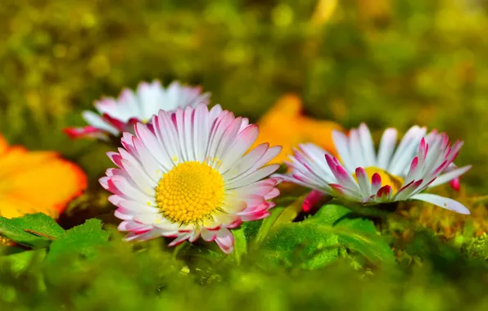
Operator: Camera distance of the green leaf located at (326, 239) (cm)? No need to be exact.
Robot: 11 centimeters
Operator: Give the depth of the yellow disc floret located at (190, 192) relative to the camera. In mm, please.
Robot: 107 millimeters
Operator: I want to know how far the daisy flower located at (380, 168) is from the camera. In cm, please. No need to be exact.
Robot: 12 centimeters
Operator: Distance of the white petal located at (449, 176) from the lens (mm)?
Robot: 115 millimeters
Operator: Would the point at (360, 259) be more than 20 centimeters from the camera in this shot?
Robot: no
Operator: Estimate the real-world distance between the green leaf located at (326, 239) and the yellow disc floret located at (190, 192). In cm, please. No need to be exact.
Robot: 2 centimeters
